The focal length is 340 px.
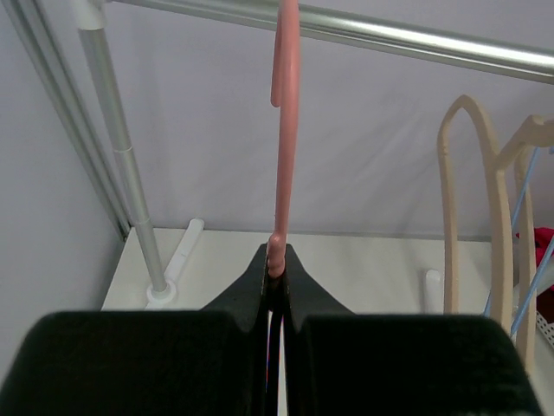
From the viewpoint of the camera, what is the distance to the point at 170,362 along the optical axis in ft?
0.103

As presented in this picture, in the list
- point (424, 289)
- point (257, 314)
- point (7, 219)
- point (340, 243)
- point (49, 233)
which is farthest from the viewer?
point (340, 243)

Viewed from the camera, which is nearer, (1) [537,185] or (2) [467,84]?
(2) [467,84]

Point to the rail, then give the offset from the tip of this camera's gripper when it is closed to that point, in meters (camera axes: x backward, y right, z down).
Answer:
(415,35), offset (-0.073, 0.092, -0.134)

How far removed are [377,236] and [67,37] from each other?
2.315 feet

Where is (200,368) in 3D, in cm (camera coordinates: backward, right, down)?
(-3.1, -0.7, 1.5)

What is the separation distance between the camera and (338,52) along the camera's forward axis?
18.96 inches

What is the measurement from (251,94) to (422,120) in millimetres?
294

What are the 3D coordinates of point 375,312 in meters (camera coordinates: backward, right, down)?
(-0.677, 0.191, 0.204)

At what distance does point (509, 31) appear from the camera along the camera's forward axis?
0.466m

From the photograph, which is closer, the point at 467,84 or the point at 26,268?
the point at 26,268

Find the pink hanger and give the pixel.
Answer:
[284, 121]

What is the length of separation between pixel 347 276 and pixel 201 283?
309mm

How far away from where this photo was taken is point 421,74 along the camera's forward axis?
1.676 feet

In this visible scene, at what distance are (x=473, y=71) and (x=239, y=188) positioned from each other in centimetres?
45.3

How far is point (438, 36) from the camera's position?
0.221 metres

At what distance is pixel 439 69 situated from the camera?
1.656 ft

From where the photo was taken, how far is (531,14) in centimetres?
45.1

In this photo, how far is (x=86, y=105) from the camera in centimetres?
53.8
